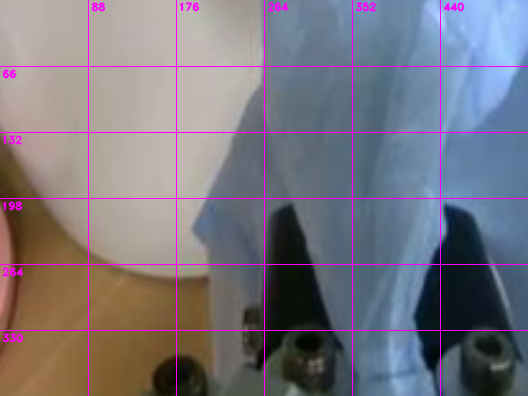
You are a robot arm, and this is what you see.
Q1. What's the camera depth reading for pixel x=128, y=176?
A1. 43.0 cm

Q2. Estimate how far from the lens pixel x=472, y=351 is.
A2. 8.9 cm

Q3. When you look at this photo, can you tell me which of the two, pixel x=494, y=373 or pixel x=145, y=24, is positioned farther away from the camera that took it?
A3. Pixel x=145, y=24

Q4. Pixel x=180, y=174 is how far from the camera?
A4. 42.8 cm

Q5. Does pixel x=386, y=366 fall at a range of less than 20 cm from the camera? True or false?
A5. True

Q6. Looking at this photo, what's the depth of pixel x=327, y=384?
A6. 9.3 cm

